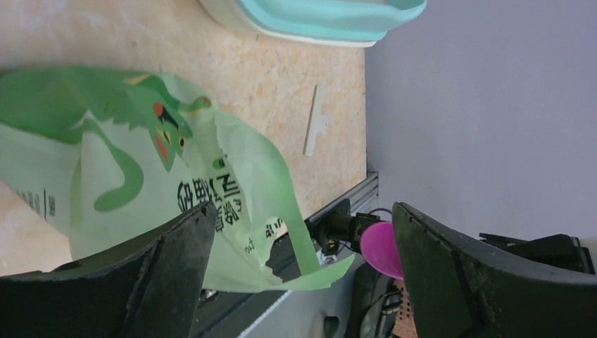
Looking at the image, how far left or right of the fingertips is the purple scoop? (Unit: centimeters) A rough figure will do. Don't use digits.
right: eight centimetres
Left or right: where is the pale green printed plastic bag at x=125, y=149 relative to the jaws?
left
how far till the fingertips are even with the pale green printed plastic bag
(Unit: centimeters) A rough figure will do. Don't use digits.
six centimetres
